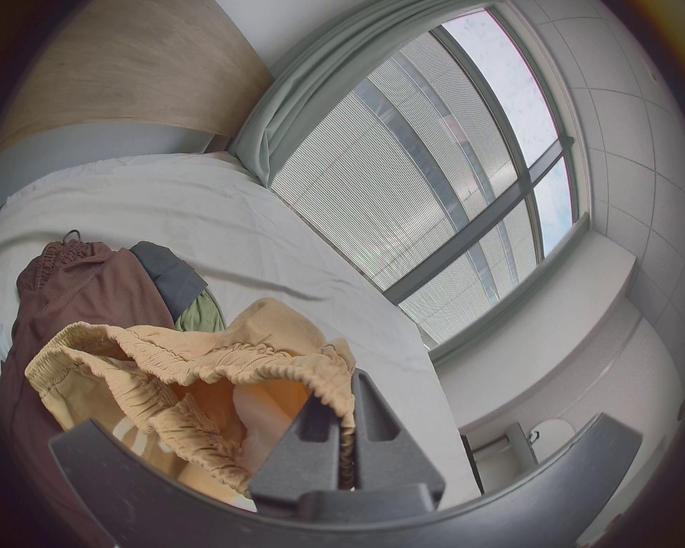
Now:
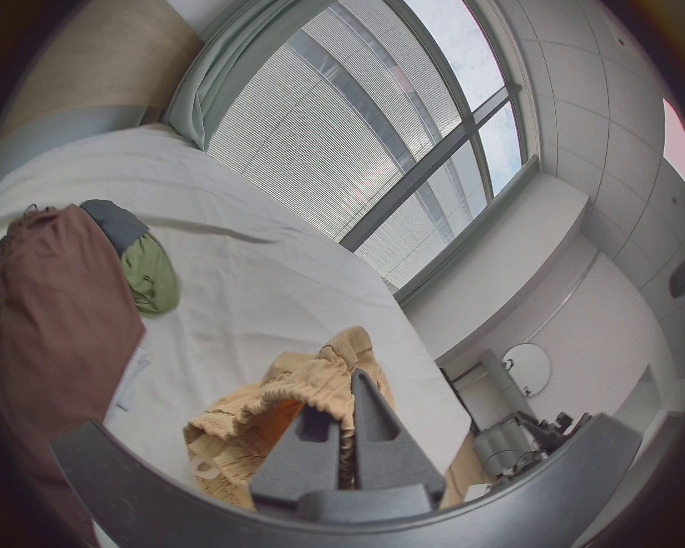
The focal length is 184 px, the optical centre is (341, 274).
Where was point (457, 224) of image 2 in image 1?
[503, 284]
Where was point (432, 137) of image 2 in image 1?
[488, 194]
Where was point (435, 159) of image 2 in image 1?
[489, 218]
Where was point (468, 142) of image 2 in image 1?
[523, 201]
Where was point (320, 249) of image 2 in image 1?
[367, 304]
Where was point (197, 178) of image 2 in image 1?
[258, 220]
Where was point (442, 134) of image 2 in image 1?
[498, 192]
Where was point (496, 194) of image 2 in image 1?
[546, 254]
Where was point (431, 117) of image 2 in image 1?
[488, 174]
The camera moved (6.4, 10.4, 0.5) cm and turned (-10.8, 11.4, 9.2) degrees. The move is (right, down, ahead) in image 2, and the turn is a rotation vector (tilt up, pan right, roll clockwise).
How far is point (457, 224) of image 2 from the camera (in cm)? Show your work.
Match in image 1: (503, 284)
Lens distortion: too large to triangulate
Depth by eye: about 183.0 cm
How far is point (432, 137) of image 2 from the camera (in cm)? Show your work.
Match in image 1: (488, 194)
Lens distortion: too large to triangulate
Depth by eye: about 122.8 cm
